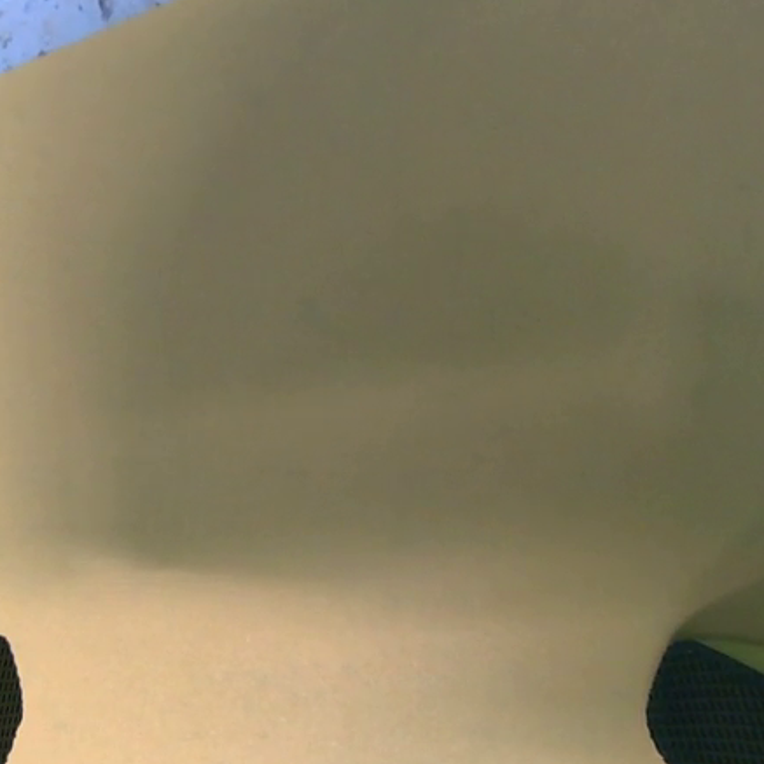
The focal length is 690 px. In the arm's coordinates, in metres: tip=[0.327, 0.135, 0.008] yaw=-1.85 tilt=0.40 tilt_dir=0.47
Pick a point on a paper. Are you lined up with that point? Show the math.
Paper: at (336, 364)
Where the gripper would land: (359, 639)
Offset right in the picture ≈ -0.002 m
Offset up in the picture ≈ 0.041 m
Picture right, in the arm's axes = (cos(yaw), sin(yaw)) = (cos(-1.85), sin(-1.85)) = (-0.276, -0.961)
Picture up, in the arm's axes = (-sin(yaw), cos(yaw)) = (0.961, -0.276)
Move = offset right * picture right + offset up * picture up = -0.002 * (-0.276, -0.961) + 0.041 * (0.961, -0.276) = (0.040, -0.009) m
Target = tip + move = (0.327, 0.135) + (0.040, -0.009) = (0.367, 0.126) m
Length of the move = sqrt(0.040^2 + (-0.009)^2) = 0.041 m
Lined up (within 0.02 m)? 0.041 >= 0.02, so no
